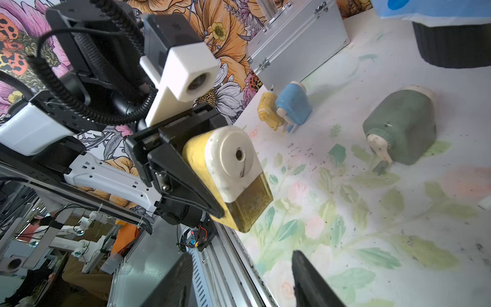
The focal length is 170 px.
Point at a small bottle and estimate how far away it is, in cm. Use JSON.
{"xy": [399, 128], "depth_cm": 21.5}
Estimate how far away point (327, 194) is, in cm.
30.7
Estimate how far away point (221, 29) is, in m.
0.669
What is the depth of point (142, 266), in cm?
65.3
